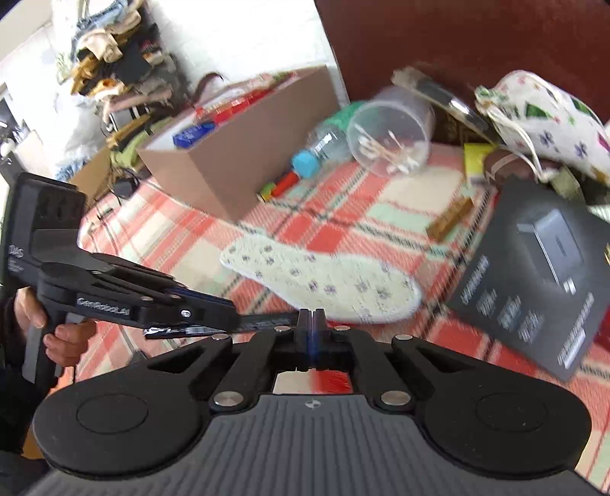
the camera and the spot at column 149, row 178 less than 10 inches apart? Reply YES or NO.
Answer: NO.
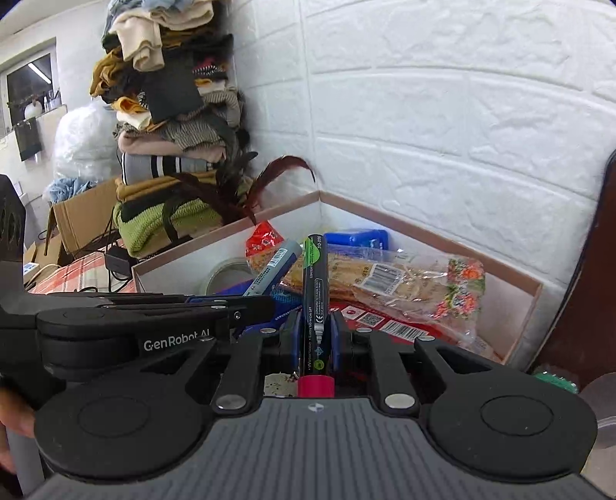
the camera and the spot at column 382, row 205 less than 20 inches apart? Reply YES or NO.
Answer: YES.
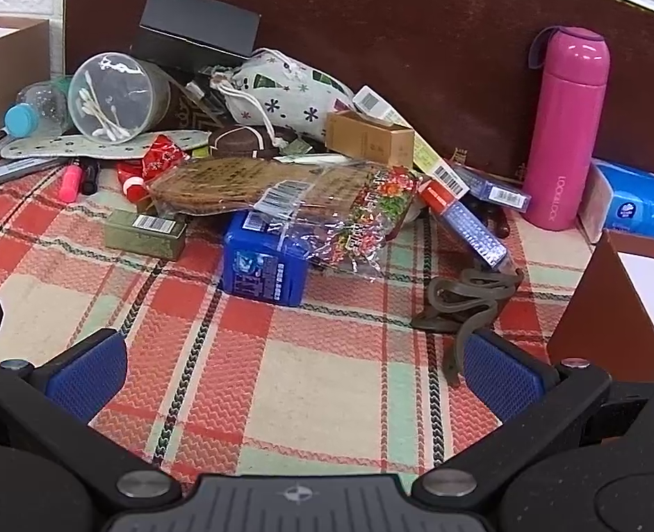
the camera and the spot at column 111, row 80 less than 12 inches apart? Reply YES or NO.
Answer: NO.
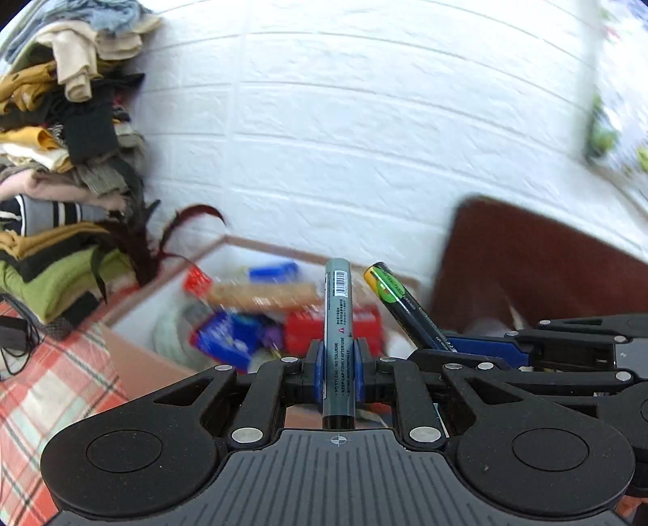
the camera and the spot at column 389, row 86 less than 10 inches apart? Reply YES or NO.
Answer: NO.
